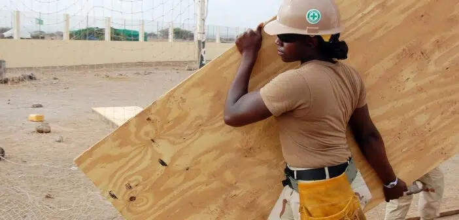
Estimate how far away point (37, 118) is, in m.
9.953
